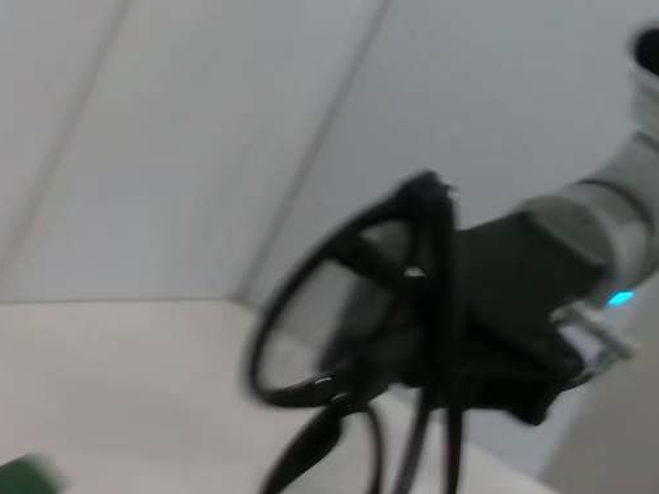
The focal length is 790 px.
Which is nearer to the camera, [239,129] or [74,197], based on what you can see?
[74,197]

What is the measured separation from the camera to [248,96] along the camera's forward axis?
2.392 feet

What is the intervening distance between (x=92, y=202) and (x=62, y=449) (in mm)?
229

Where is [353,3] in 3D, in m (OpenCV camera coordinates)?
(0.025, -0.251, 0.820)

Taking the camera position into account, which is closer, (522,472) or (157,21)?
(157,21)

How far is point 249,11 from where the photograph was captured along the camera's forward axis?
0.669 meters

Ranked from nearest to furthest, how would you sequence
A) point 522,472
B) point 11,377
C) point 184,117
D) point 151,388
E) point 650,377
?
point 11,377 < point 151,388 < point 184,117 < point 522,472 < point 650,377

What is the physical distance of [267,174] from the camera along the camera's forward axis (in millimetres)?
835

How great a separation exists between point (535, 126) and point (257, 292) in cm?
35.4

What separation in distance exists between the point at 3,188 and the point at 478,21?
1.693 feet

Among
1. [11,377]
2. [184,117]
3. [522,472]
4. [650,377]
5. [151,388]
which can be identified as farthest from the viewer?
[650,377]

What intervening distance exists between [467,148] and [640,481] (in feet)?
3.686

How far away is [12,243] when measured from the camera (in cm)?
55.2

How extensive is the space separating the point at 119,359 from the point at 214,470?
0.444 ft

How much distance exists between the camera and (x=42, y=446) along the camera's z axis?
0.424m

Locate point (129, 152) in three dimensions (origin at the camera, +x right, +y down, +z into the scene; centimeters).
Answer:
(-15.4, -7.3, 61.5)

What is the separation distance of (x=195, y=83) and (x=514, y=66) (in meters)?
0.343

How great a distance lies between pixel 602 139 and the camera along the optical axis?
0.778 metres

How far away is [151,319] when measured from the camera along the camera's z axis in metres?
0.706

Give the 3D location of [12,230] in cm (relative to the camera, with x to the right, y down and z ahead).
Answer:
(-21.6, -1.1, 54.6)

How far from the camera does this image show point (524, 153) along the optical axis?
80.4 centimetres

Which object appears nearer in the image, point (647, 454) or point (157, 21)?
point (157, 21)

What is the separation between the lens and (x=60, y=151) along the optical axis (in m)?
0.550
